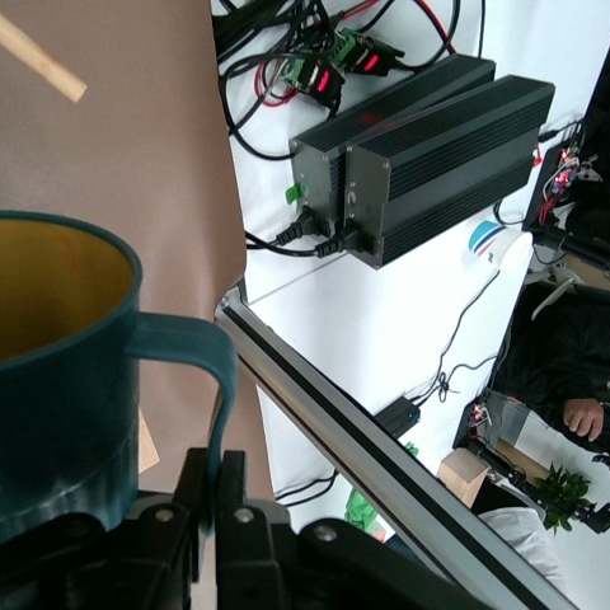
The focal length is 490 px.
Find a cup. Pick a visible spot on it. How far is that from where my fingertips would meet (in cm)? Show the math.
Where the fingertips would meet: at (215, 496), depth: about 16.4 cm
Cup: at (503, 247), depth: about 73.5 cm
Forward = object depth - fingertip depth = 73.5 - 16.4 = 57.1 cm
Right of the fingertips: about 39.6 cm
Down from the fingertips: about -15.7 cm
Total distance = sqrt(forward^2 + right^2 + down^2) = sqrt(57.1^2 + 39.6^2 + (-15.7)^2) = 71.2 cm
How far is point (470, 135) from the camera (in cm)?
46.4
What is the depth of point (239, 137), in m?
0.460
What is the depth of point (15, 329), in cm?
17.3
